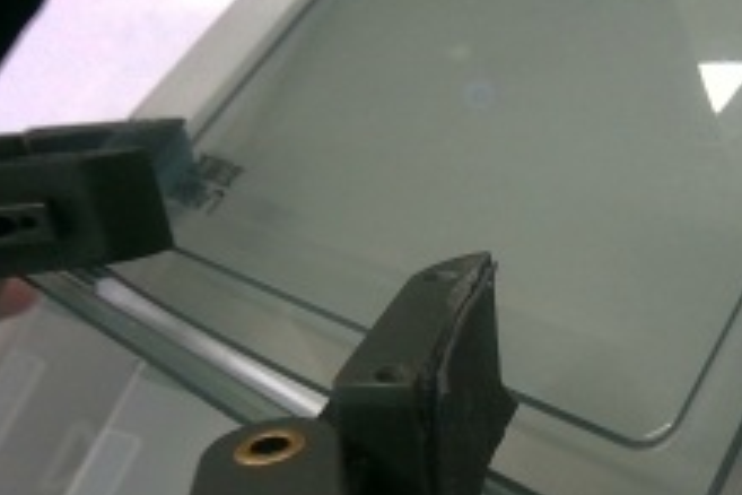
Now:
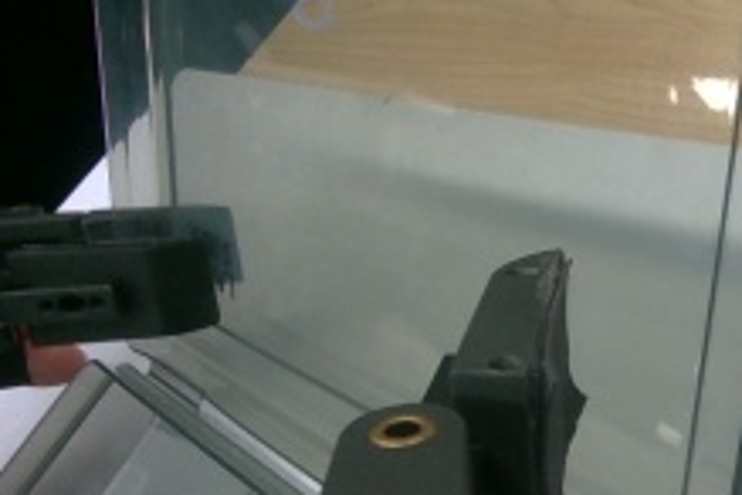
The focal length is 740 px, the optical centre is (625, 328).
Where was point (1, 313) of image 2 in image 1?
moved
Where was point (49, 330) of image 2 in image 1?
moved
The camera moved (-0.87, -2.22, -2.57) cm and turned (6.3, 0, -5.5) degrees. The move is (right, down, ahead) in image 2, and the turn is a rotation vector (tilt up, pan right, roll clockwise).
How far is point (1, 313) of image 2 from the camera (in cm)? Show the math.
Same point in image 1: it moved, so can't triangulate
Estimated depth: about 16.5 cm
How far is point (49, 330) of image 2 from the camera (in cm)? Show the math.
Same point in image 1: it moved, so can't triangulate
Estimated depth: about 17.2 cm
